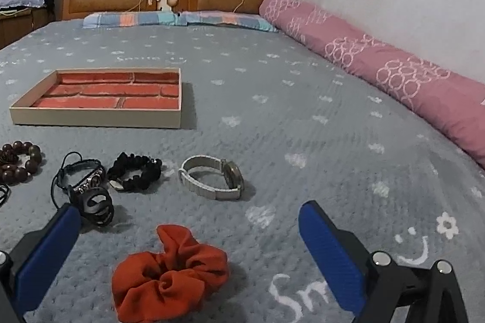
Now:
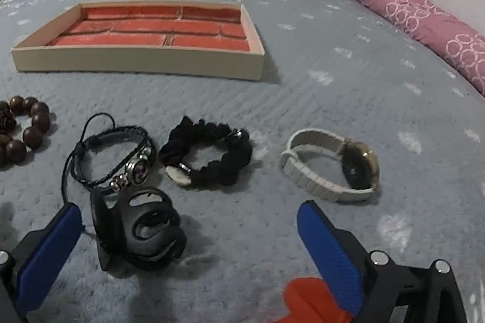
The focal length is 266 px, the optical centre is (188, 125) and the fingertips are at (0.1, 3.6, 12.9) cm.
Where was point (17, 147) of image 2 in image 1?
[22, 172]
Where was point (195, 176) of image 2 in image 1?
[125, 184]
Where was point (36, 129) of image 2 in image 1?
[33, 161]
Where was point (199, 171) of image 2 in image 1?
[127, 181]
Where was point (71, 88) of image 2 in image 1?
[54, 137]
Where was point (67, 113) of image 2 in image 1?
[52, 152]
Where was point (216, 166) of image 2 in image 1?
[137, 179]
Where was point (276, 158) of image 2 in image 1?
[179, 175]
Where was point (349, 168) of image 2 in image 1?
[226, 178]
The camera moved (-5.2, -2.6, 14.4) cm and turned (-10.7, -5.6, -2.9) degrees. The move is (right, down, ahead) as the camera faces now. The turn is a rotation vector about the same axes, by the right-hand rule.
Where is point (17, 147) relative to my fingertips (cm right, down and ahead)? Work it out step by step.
Same point in image 1: (22, 172)
Lens distortion: too large to triangulate
Depth by eye: about 19.1 cm
Right of the camera: about -14.5 cm
Down from the camera: about 1.9 cm
Offset = (right, down, depth) - fingertips = (-14.5, 1.9, 19.1) - (0.1, 3.6, 12.9) = (-14.6, -1.7, 6.2) cm
Between the fingers? no
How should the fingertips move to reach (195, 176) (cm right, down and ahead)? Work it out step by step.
Same point in image 1: (125, 184)
Lens distortion: too large to triangulate
Depth by eye: about 18.2 cm
Right of the camera = (x - centre x) * depth / focal length = (195 - 188) * 18.2 / 266 = 0.5 cm
Down from the camera = (y - centre y) * depth / focal length = (176 - 125) * 18.2 / 266 = 3.5 cm
Offset = (right, down, depth) - fingertips = (0.5, 3.5, 18.2) - (0.1, 3.6, 12.9) = (0.4, -0.1, 5.3) cm
Between the fingers? no
